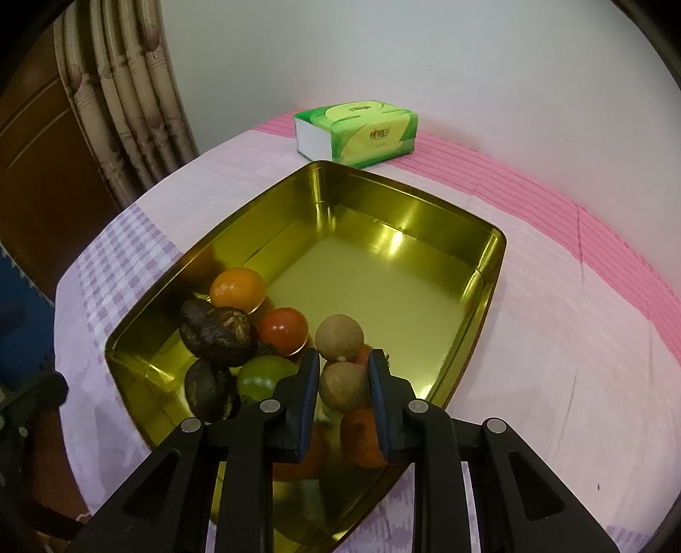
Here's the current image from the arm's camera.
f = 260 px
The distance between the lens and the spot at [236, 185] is 11.2 inches.
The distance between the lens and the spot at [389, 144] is 10.9 inches.
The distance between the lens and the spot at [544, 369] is 5.5 inches.
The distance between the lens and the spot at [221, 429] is 2.8 inches.
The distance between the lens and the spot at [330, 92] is 16.2 inches.
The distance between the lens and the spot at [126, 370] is 4.8 inches.
